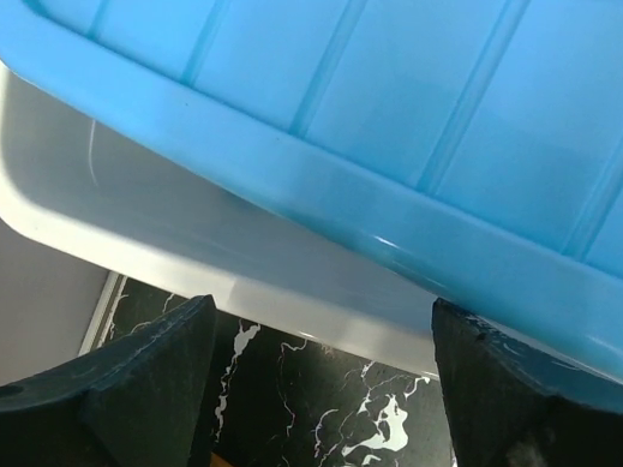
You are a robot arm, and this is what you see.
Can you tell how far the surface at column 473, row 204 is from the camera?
15.0 centimetres
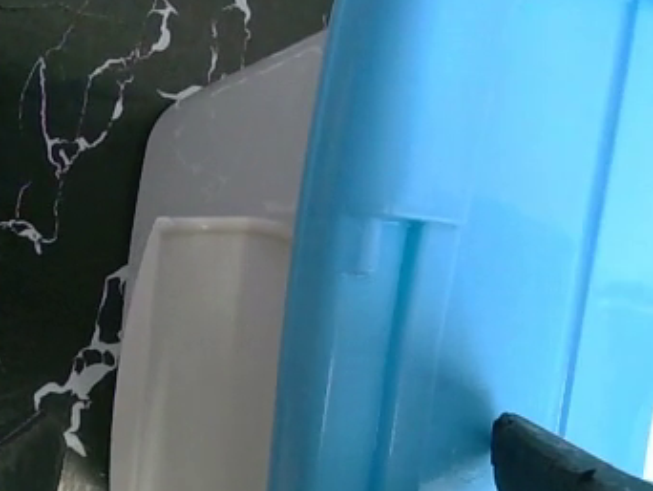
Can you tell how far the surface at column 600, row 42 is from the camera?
15.7 centimetres
